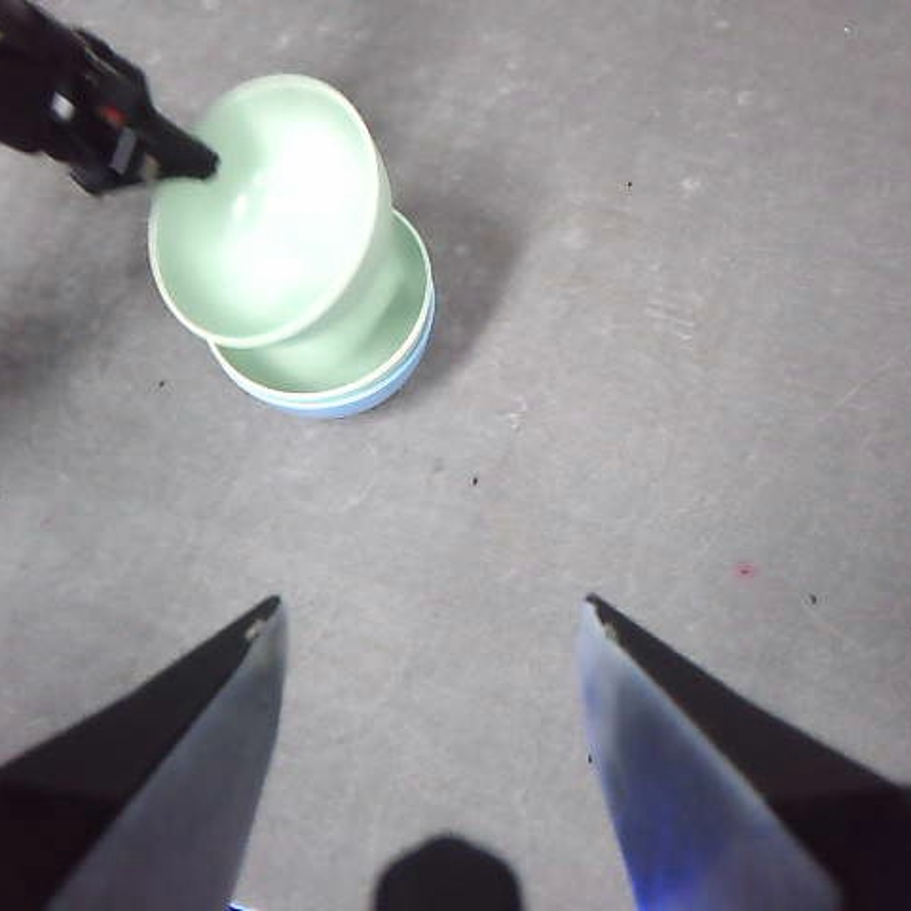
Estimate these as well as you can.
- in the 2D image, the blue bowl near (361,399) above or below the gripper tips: above
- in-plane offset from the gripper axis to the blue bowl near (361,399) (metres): left by 0.04, down by 0.07
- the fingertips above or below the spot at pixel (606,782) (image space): above
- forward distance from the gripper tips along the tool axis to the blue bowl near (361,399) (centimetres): 36
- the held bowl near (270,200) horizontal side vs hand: left
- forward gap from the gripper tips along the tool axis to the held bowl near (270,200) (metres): 0.35
